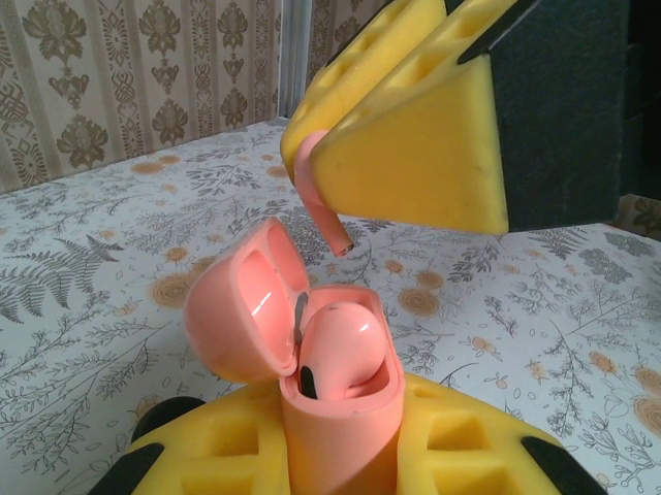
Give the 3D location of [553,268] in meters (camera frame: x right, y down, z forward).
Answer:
(0.251, 0.024, 0.458)

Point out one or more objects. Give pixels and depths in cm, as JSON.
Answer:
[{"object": "salmon-pink charging case", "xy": [336, 427], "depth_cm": 5.9}]

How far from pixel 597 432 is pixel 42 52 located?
662mm

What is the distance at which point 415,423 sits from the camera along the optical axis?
6.6 cm

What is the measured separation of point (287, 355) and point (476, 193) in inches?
1.78

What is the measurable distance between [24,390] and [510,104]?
0.321 metres

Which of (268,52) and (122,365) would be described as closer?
(122,365)

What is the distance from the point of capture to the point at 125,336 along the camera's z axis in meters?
0.304

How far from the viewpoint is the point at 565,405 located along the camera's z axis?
0.300 m

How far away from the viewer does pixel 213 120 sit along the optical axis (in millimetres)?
715

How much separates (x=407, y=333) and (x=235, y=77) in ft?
1.926

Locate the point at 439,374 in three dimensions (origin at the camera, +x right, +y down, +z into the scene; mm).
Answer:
(82, 98, 311)

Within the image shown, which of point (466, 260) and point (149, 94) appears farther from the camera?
point (149, 94)

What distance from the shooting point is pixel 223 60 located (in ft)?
2.240

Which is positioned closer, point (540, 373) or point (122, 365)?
point (122, 365)

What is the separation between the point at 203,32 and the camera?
0.632 meters

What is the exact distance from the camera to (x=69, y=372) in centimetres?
27.3

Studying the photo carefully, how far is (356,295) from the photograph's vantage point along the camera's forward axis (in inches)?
3.80
